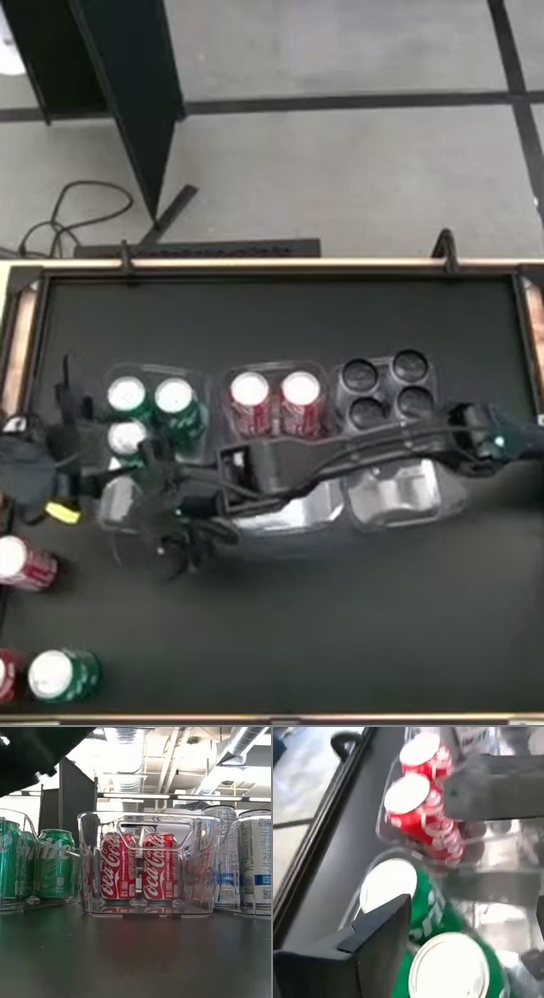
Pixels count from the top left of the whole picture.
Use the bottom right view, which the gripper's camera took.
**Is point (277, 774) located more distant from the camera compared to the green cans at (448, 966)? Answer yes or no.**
Yes

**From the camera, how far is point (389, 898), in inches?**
8.1 in

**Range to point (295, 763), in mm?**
3155 mm

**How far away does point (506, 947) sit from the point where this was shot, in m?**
0.261 m

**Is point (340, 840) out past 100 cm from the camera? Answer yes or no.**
No

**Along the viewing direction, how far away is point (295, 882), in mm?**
493 mm

